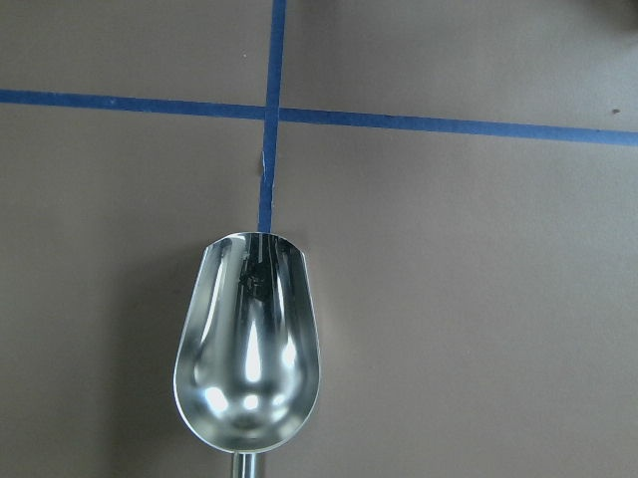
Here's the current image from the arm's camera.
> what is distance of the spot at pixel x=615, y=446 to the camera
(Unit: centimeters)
It's roughly 35.0 centimeters from the lens.
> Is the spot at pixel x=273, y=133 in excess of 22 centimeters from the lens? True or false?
True.
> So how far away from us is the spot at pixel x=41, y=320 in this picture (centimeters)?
Its depth is about 34.4 centimeters.
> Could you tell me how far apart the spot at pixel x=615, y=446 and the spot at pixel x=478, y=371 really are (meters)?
They're about 0.121 meters apart.
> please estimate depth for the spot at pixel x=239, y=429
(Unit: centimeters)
The camera is 31.2 centimeters from the spot at pixel x=239, y=429.
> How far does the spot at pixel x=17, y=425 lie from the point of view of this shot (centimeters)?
Roughly 34.6 centimeters from the viewpoint.
